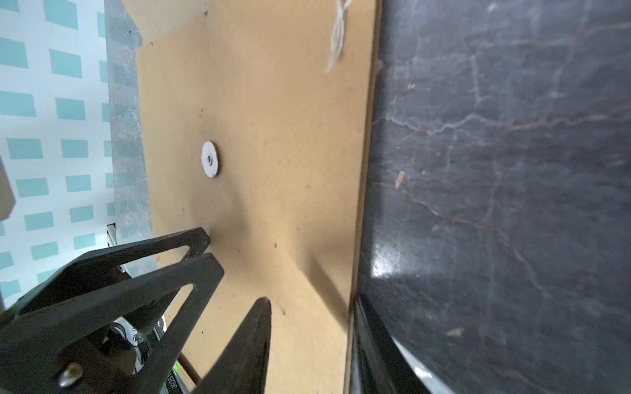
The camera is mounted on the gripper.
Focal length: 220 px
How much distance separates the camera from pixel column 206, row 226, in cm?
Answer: 17.8 centimeters
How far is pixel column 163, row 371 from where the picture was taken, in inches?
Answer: 4.2 inches
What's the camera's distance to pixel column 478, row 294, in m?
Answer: 0.071 meters
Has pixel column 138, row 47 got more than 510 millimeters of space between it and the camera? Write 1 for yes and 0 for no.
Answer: 0
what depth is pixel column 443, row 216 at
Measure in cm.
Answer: 7.5 centimeters
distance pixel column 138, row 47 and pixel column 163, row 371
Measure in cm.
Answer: 27.0 centimeters
